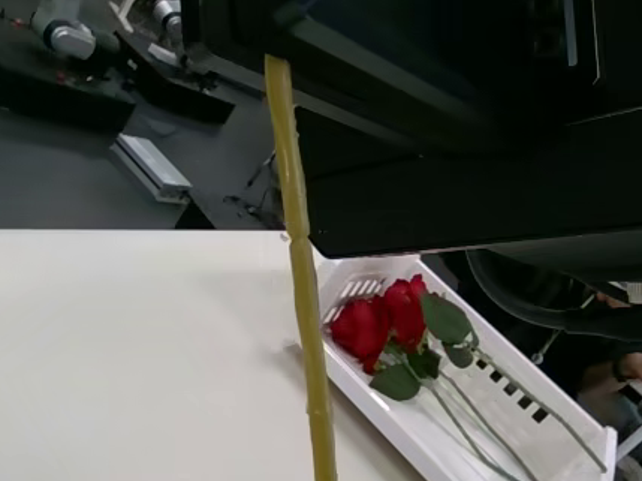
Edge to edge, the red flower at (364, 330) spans 67 mm.
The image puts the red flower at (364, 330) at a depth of 686 mm.
